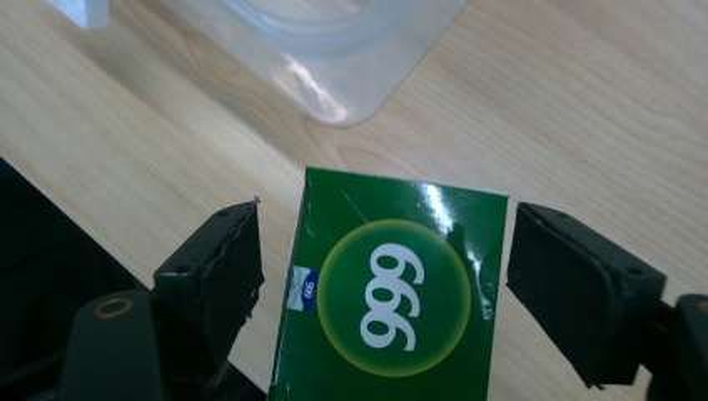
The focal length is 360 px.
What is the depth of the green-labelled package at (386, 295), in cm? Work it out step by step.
True span ≈ 7.2 cm
Edge pixels: (289, 284), (495, 309)
Span in the image = sqrt((495 - 289)^2 + (309 - 284)^2) = 208 px
Depth = focal length * true span / span in the image = 360 * 7.2 / 208 = 12.5 cm
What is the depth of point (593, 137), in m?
0.207
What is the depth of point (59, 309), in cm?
23.8
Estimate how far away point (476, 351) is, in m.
0.122
